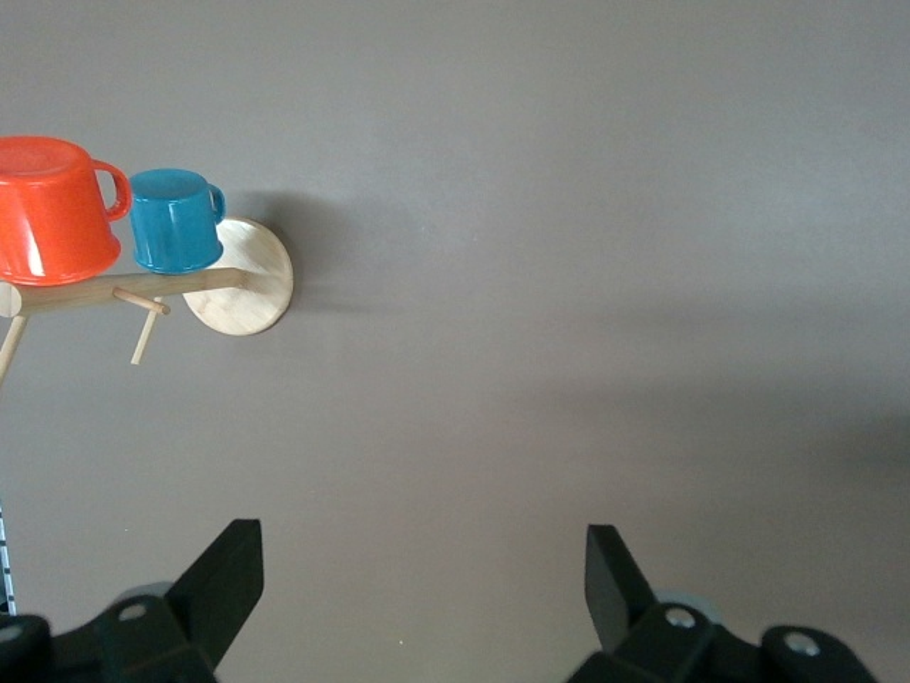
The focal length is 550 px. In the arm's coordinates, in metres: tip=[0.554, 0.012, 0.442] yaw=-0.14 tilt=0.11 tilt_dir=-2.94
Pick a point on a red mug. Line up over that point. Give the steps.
Red mug: at (59, 241)
Going straight down, the gripper lands at: (493, 352)
Offset right in the picture ≈ -0.247 m
Offset up in the picture ≈ 0.111 m
Picture right, in the arm's axes = (cos(yaw), sin(yaw)) = (cos(-0.14), sin(-0.14)) = (0.990, -0.140)
Picture up, in the arm's axes = (-sin(yaw), cos(yaw)) = (0.140, 0.990)
Move = offset right · picture right + offset up · picture up = -0.247 · (0.990, -0.140) + 0.111 · (0.140, 0.990) = (-0.229, 0.144) m
Goal = tip + move = (0.554, 0.012) + (-0.229, 0.144) = (0.325, 0.156) m
Distance to move = √((-0.229)² + 0.144²) = 0.271 m
Lined up to begin with (within 0.02 m)? 0.271 ≥ 0.02, so no
